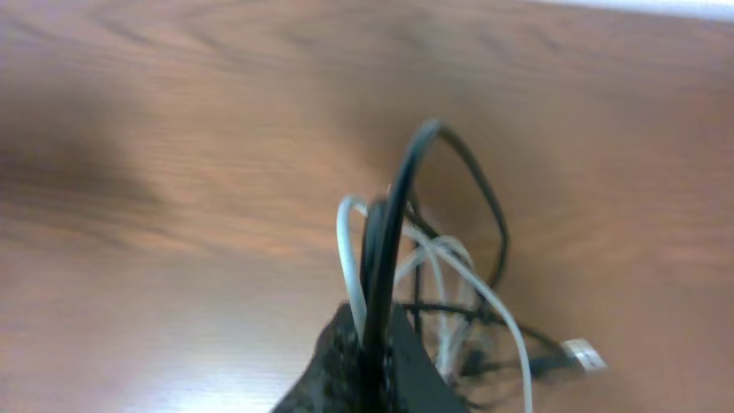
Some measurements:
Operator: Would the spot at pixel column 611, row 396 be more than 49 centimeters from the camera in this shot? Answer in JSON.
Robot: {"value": false}
